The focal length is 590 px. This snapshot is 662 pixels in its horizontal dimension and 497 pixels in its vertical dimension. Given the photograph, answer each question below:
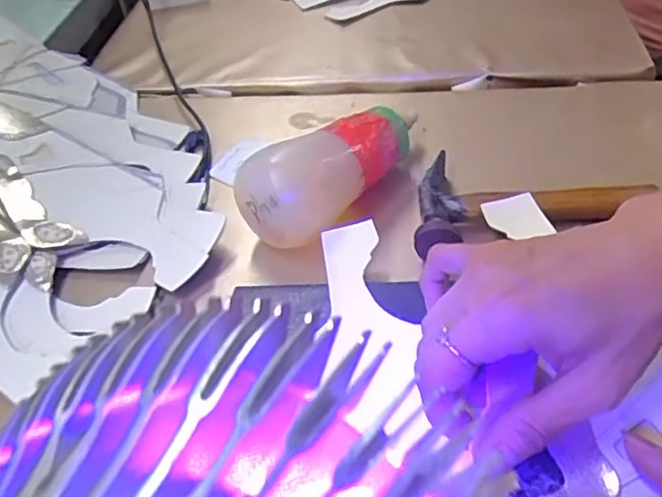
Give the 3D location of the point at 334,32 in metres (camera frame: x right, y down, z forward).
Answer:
(0.004, -0.218, 0.591)

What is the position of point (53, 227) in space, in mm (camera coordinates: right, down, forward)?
(-188, -14, 410)

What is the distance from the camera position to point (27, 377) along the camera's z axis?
34.0 cm

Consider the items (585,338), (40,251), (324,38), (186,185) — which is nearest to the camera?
(585,338)

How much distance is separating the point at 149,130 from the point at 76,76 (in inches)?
3.77

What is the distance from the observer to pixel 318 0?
64.0cm

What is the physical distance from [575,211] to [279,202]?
19.0 cm

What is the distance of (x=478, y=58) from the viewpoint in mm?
526

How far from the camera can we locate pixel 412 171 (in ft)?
1.468

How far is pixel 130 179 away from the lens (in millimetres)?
447

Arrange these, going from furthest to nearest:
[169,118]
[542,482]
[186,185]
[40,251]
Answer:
[169,118] > [186,185] > [40,251] > [542,482]

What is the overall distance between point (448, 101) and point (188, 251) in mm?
255

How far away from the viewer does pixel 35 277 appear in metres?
0.387

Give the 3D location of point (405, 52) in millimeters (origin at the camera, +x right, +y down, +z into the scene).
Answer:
(69, -182, 539)

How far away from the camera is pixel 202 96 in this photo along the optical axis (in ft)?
1.777

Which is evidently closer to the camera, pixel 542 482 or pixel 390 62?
pixel 542 482

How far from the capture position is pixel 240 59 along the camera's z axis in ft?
1.897

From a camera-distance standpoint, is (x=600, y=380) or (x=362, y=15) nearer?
(x=600, y=380)

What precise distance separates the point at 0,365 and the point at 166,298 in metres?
0.097

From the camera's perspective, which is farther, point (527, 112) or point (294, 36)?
point (294, 36)

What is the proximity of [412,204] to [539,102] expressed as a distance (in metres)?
0.164

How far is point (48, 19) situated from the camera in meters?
0.652

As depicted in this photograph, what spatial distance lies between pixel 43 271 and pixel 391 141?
0.245 m
